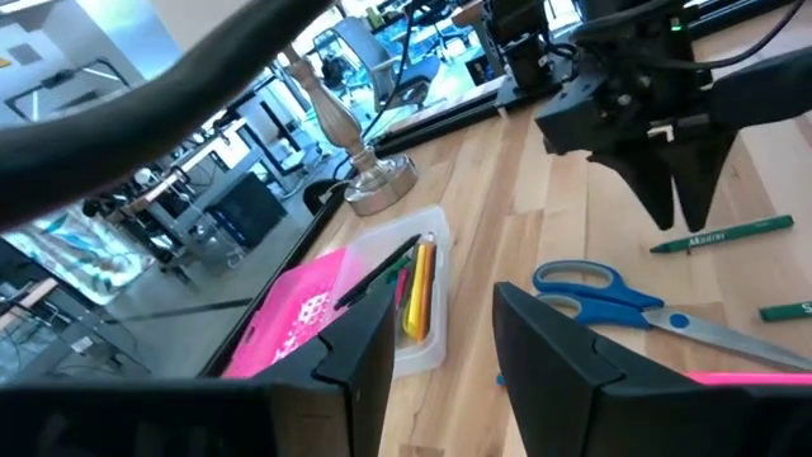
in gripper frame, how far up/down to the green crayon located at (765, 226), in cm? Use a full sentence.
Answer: For the arm to point straight at the green crayon located at (765, 226), its up/down shift in the gripper frame is 3.9cm down.
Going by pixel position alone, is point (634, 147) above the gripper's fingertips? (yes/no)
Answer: Yes.
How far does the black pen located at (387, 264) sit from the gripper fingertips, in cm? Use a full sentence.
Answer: The black pen located at (387, 264) lies roughly 37.1cm from the fingertips.
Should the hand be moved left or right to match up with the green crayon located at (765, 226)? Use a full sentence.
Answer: With the gripper as reference, the green crayon located at (765, 226) sits to the right.
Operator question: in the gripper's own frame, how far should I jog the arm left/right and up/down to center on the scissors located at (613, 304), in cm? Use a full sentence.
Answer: The in-plane displacement from the gripper axis to the scissors located at (613, 304) amounts to 13.9cm to the right and 9.6cm down.
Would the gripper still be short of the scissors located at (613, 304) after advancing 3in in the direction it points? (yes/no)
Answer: Yes
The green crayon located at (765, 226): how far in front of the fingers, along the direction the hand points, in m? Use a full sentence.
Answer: Projected onto the approach axis, the distance from the fingertips to the green crayon located at (765, 226) comes to 0.178m.
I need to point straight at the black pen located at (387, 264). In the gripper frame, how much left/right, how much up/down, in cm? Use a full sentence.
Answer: In the gripper's frame, pointing the fingers straight at the black pen located at (387, 264) calls for a shift of 3.6cm to the left and 14.3cm down.
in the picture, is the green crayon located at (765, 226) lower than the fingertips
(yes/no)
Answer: No.
